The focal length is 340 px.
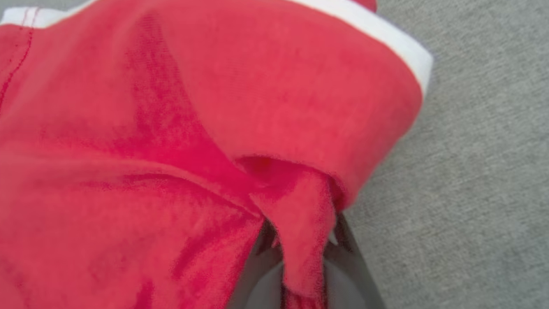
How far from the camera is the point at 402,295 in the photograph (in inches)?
4.08

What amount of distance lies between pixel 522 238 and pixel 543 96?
46mm

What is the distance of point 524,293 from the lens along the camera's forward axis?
0.093 metres

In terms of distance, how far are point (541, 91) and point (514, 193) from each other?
0.035m

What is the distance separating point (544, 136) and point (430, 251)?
0.164 feet

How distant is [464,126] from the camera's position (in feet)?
0.362

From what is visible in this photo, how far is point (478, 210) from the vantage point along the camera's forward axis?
0.337 feet

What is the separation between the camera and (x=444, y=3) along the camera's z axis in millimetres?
124

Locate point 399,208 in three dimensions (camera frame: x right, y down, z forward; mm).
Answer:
(41, 18, 110)

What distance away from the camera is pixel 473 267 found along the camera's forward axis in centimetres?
9.9

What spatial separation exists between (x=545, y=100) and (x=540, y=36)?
0.076 feet

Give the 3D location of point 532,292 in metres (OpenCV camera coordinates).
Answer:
(0.075, 0.040, 0.093)

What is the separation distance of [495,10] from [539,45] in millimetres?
19

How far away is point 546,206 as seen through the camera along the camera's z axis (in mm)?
97

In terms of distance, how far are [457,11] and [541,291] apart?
96 mm

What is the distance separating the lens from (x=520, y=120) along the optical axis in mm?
105

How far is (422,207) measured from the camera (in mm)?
108

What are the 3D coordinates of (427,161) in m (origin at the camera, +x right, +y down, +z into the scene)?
(0.050, 0.002, 0.111)
